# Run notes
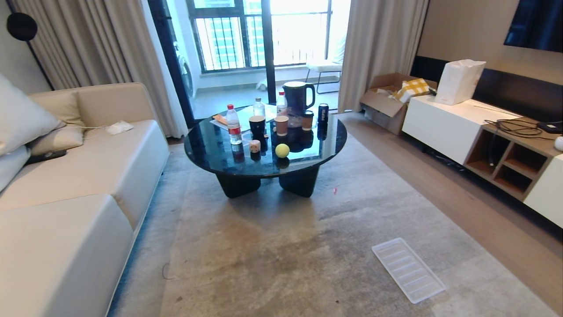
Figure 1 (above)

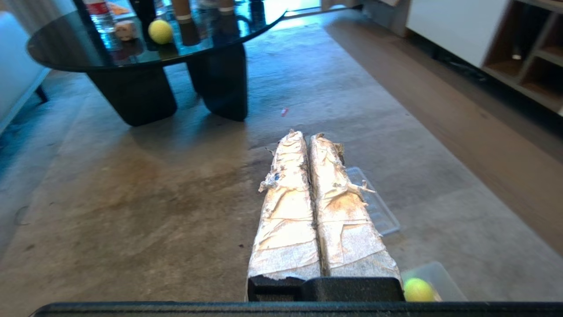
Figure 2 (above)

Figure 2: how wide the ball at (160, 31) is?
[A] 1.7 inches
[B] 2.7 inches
[B]
